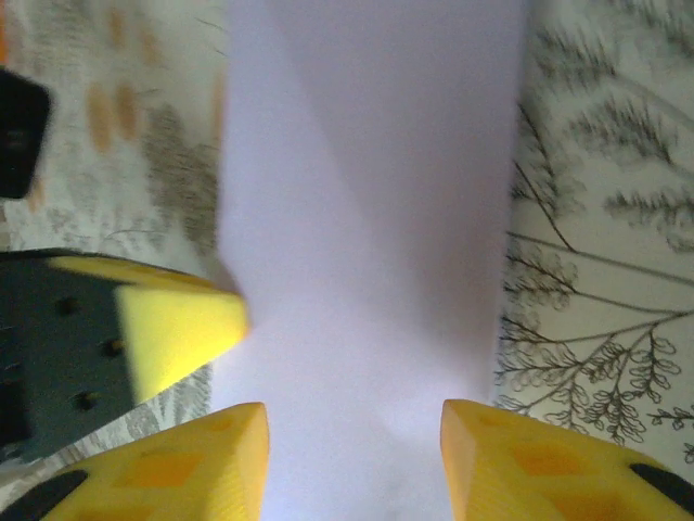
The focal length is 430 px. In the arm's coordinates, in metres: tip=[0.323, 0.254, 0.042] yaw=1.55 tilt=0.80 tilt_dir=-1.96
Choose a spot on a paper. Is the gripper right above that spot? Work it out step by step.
Paper: pixel (369, 217)
Spot straight below the gripper: (428, 378)
Offset right in the image ≈ -0.018 m
Offset up in the image ≈ 0.042 m
Image right, in the arm's axes = (cos(yaw), sin(yaw)) = (cos(1.55), sin(1.55)) = (0.021, 1.000)
Image up, in the arm's axes = (-sin(yaw), cos(yaw)) = (-1.000, 0.021)
Move = offset right × image right + offset up × image up = -0.018 × (0.021, 1.000) + 0.042 × (-1.000, 0.021) = (-0.042, -0.017) m
New position = tip + move = (0.323, 0.254) + (-0.042, -0.017) = (0.281, 0.237) m
Length of the move = √((-0.042)² + (-0.017)²) = 0.045 m
Lined up (within 0.02 m)? 0.045 ≥ 0.02, so no
